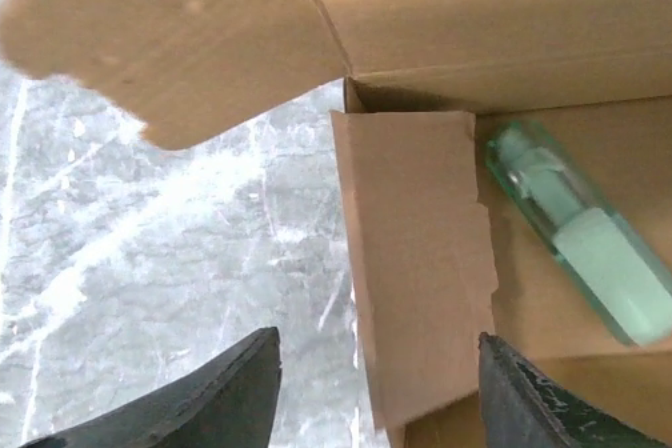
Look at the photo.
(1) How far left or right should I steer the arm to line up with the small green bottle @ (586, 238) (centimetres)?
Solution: 6.5 centimetres to the right
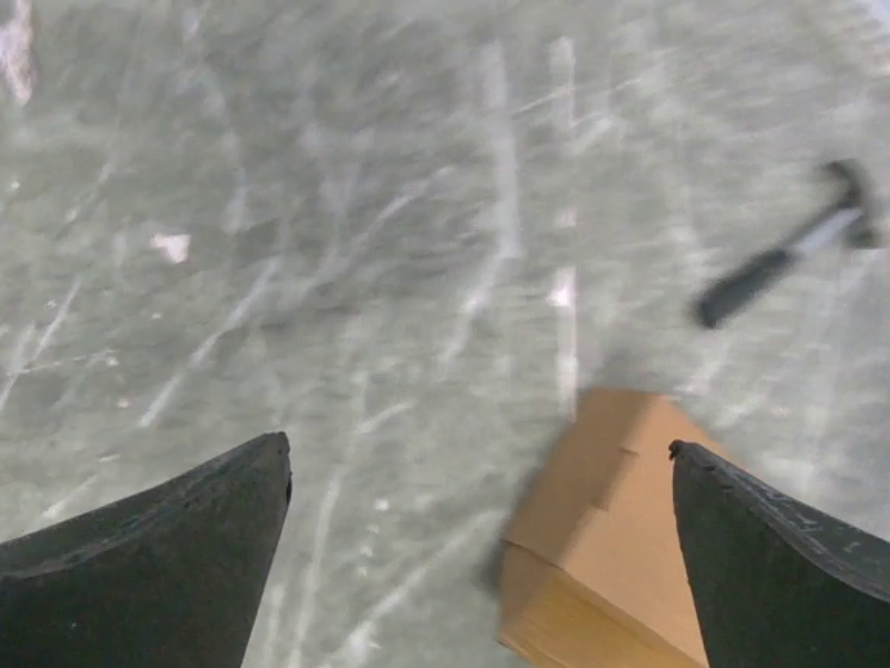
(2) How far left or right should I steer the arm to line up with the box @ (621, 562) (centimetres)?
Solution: 5.7 centimetres to the right
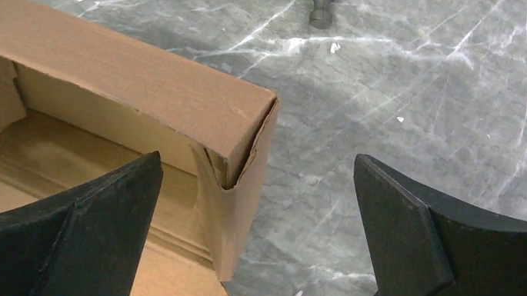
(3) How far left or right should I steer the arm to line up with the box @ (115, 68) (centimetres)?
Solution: 5.8 centimetres to the left
